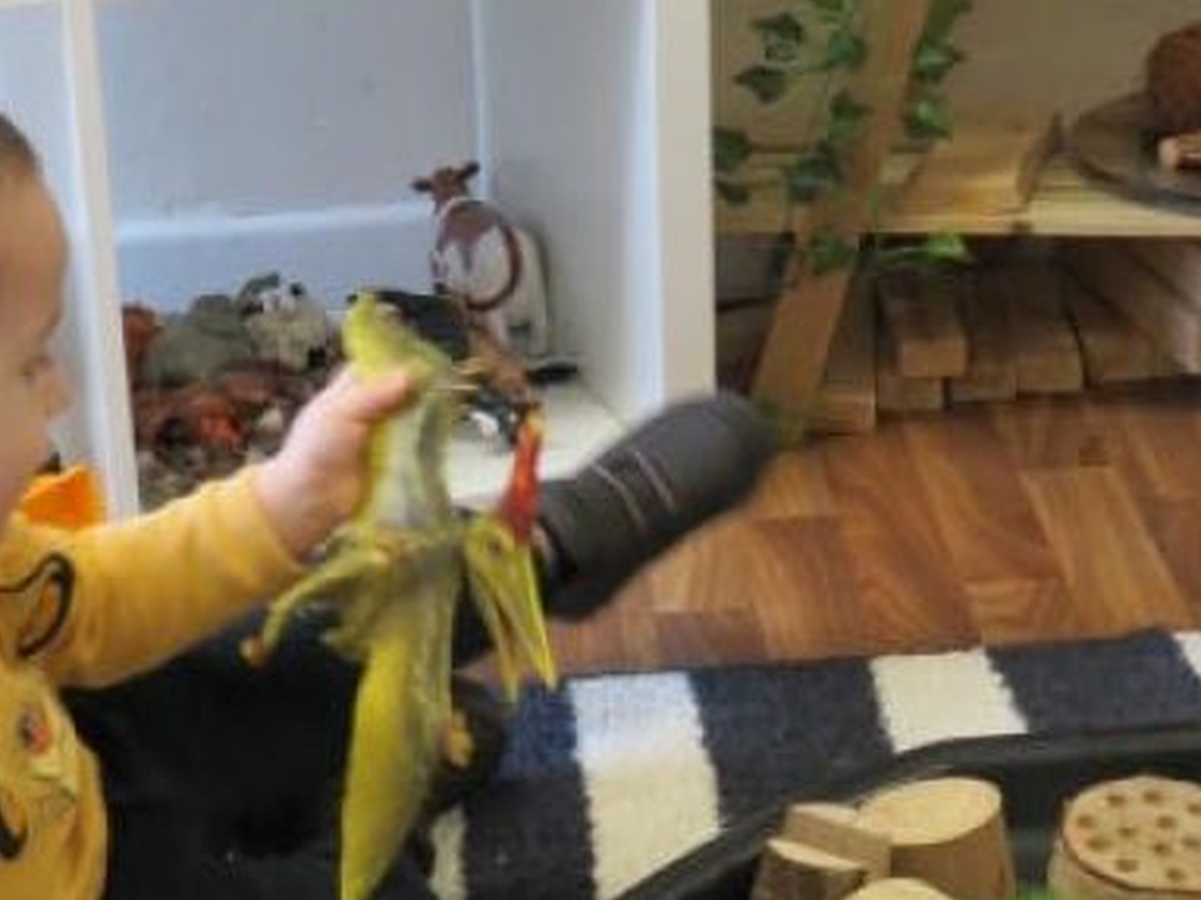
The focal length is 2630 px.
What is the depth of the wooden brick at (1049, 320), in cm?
164.7
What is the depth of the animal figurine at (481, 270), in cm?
158.7
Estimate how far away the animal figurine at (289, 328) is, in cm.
157.5
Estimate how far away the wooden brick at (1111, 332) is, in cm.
164.6
